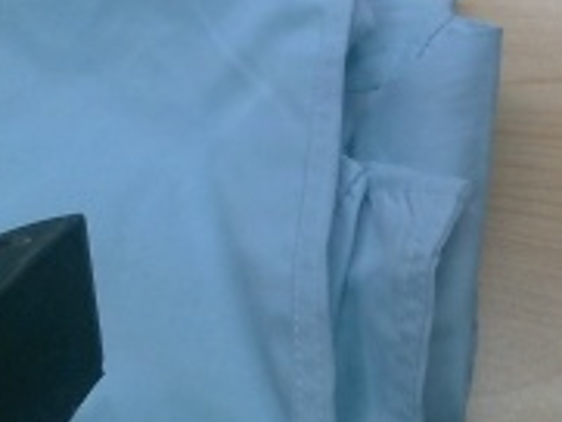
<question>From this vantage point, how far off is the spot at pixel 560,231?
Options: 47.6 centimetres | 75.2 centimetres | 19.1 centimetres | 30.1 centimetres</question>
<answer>19.1 centimetres</answer>
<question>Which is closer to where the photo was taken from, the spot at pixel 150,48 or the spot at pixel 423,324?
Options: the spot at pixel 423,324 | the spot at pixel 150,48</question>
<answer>the spot at pixel 423,324</answer>
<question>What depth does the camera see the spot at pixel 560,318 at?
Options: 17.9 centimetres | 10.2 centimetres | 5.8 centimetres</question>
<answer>17.9 centimetres</answer>
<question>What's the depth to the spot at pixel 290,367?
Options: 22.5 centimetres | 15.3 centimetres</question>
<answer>15.3 centimetres</answer>
